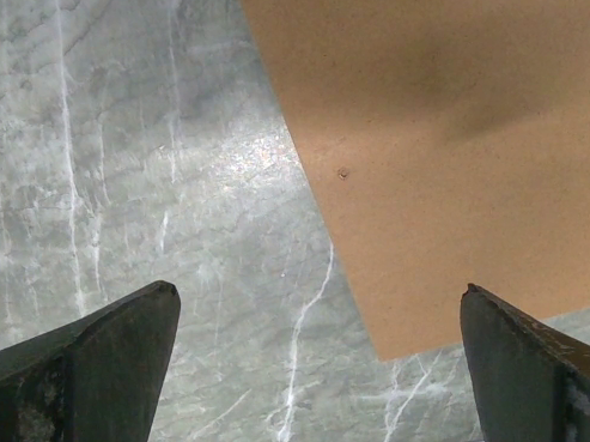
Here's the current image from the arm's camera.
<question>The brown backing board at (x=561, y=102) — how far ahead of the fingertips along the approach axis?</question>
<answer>7.7 centimeters.</answer>
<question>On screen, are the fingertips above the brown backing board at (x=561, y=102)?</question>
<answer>No.</answer>
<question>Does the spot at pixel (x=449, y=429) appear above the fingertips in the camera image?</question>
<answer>No.</answer>
